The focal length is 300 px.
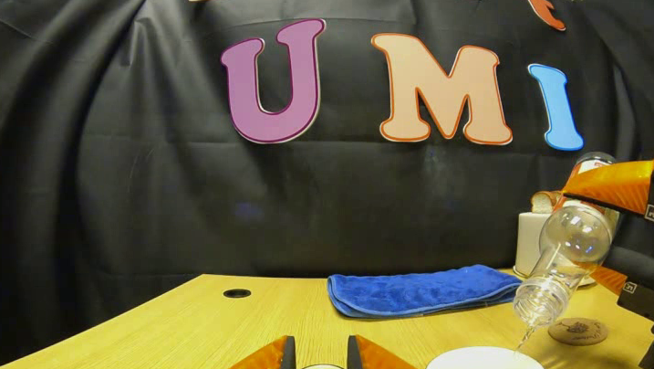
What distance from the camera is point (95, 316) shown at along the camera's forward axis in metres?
0.449

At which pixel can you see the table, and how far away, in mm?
(168,344), 248 mm

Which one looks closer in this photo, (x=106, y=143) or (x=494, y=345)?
(x=494, y=345)

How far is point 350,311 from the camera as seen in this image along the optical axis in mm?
373

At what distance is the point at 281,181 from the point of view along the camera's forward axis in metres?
0.629

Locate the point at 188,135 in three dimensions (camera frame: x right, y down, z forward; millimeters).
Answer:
(-318, -135, 614)

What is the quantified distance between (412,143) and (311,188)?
0.247 m

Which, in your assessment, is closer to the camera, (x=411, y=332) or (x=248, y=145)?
(x=411, y=332)

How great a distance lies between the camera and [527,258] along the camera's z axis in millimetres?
512

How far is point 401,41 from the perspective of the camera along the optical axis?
0.619 m

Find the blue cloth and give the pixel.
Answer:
(419, 291)

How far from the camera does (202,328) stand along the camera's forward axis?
0.311m

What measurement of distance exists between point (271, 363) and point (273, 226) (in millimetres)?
528

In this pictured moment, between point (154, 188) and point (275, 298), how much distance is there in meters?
0.393

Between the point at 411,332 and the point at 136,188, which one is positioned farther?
the point at 136,188

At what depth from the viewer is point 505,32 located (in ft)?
2.040

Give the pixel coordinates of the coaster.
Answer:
(578, 331)

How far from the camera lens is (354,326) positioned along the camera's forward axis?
1.129ft

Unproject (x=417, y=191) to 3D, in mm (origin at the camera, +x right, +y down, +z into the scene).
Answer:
(195, 14, 610)

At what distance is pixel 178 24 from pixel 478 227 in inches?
38.20
